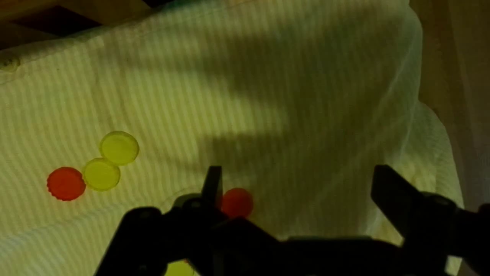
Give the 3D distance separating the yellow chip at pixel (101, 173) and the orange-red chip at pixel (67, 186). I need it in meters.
Around 0.034 m
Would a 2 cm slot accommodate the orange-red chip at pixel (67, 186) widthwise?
No
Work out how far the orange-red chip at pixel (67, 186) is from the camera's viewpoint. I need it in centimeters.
Around 26.0 cm
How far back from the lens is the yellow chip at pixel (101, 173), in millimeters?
Around 258 mm
